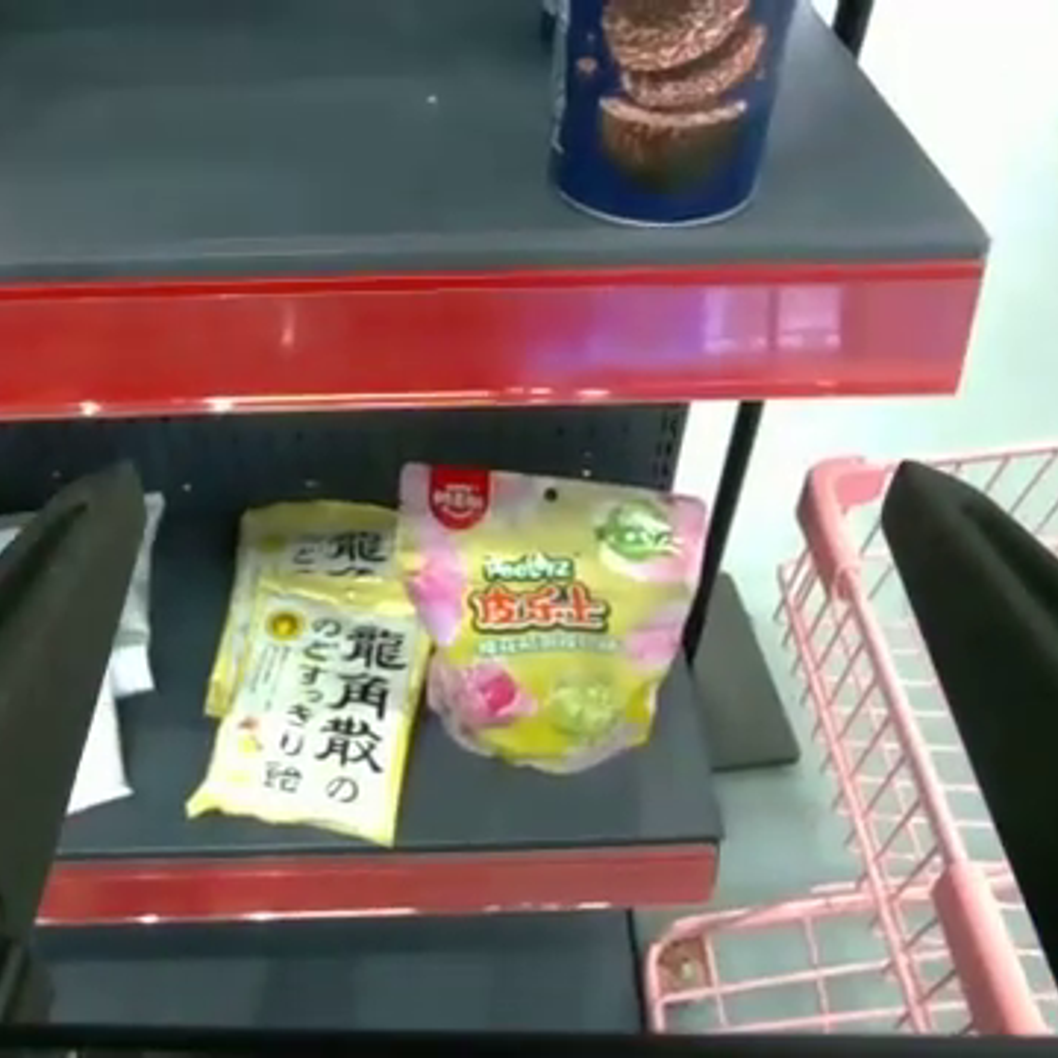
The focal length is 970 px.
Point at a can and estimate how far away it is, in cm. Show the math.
Pixel: (662, 60)
Edge pixels: (556, 113), (771, 113)
Size in the image = 771 - 556 = 215 px
Real size ≈ 6.0 cm
Distance from the camera = focal length · real size / size in the image = 970 · 6.0 / 215 = 27.1 cm
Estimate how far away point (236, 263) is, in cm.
28.4
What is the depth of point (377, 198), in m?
0.306
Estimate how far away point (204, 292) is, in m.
0.285
